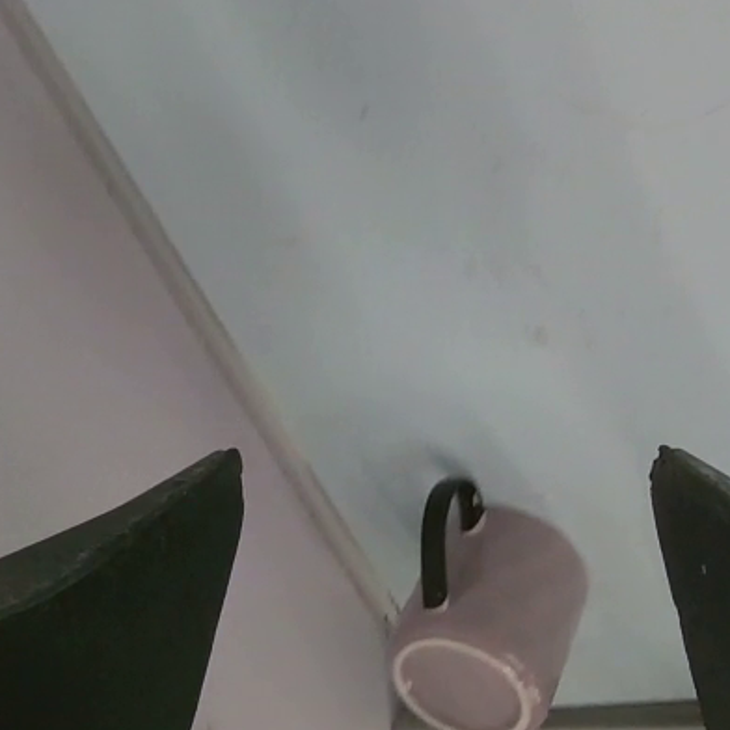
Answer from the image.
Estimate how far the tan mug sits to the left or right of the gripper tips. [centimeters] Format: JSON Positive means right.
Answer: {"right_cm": 2.0}
